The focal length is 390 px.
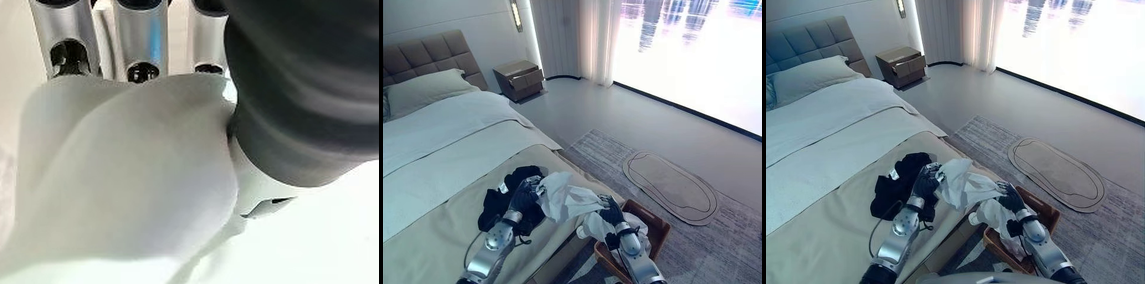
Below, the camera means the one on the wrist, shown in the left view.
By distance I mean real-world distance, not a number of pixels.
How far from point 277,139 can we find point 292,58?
22 millimetres

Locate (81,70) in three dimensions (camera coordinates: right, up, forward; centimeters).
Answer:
(-3.4, 2.3, 12.4)

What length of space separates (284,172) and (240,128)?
15 millimetres

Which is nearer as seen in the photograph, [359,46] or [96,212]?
[359,46]

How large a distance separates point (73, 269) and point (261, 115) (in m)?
0.055

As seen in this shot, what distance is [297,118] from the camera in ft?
0.238

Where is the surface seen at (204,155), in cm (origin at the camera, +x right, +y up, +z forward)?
(0.4, -0.3, 9.2)

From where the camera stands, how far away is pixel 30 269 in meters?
0.088

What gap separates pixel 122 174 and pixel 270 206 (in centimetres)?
4.5

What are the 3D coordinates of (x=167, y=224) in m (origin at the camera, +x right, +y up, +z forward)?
(-0.005, -0.020, 0.092)

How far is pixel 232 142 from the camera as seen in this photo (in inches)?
3.70

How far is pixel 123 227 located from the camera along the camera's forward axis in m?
0.090

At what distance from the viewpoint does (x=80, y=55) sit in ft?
0.395

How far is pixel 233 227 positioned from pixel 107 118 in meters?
0.053

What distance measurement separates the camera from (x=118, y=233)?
0.296 ft

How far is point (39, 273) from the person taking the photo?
88 mm

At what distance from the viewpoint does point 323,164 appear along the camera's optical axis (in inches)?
3.21

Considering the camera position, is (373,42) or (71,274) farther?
(71,274)

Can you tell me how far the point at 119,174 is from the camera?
0.091m

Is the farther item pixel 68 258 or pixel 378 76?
pixel 68 258
